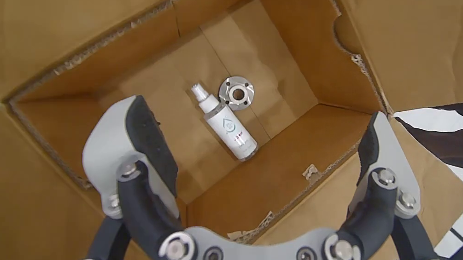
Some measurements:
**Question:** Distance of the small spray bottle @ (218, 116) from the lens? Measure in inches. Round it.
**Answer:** 13 inches

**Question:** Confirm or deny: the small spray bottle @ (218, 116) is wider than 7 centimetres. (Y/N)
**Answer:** N

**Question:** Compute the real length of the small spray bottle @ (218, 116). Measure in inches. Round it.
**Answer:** 5 inches

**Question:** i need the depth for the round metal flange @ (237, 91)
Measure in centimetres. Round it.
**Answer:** 36 centimetres

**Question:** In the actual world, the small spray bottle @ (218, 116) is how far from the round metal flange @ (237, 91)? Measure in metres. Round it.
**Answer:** 0.06 metres

